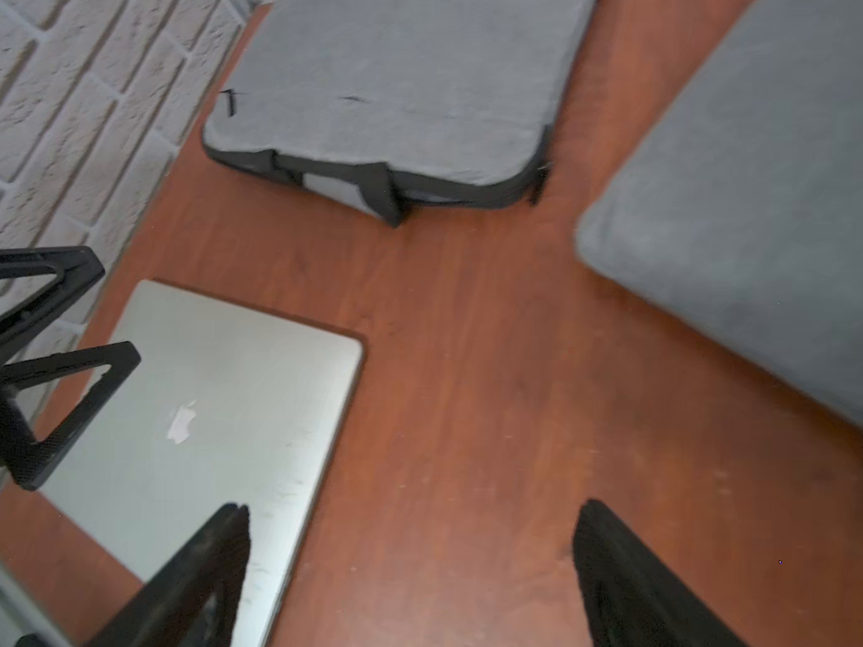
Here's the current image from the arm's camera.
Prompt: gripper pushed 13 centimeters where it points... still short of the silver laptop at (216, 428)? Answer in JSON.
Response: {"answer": true}

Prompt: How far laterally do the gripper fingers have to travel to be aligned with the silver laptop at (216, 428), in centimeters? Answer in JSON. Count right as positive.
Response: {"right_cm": -18.2}

